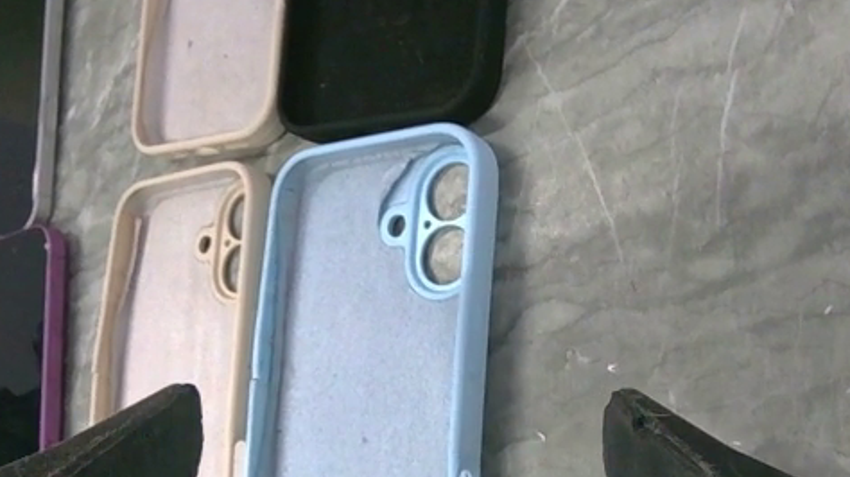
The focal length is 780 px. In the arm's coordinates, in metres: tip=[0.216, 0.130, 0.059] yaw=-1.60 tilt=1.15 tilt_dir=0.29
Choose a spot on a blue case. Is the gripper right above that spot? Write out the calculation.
Blue case: pixel (366, 418)
Going straight down, the gripper lands at: (532, 413)
Gap right in the image ≈ -0.049 m
Gap up in the image ≈ 0.000 m
Image right, in the arm's axes = (cos(yaw), sin(yaw)) = (cos(-1.60), sin(-1.60)) = (-0.029, -1.000)
Image up, in the arm's axes = (-sin(yaw), cos(yaw)) = (1.000, -0.029)
Move = gap right × image right + gap up × image up = -0.049 × (-0.029, -1.000) + 0.000 × (1.000, -0.029) = (0.001, 0.049) m
Target = tip + move = (0.216, 0.130) + (0.001, 0.049) = (0.217, 0.179) m
Distance to move = √(0.001² + 0.049²) = 0.049 m
Lined up (within 0.02 m)? 0.049 ≥ 0.02, so no
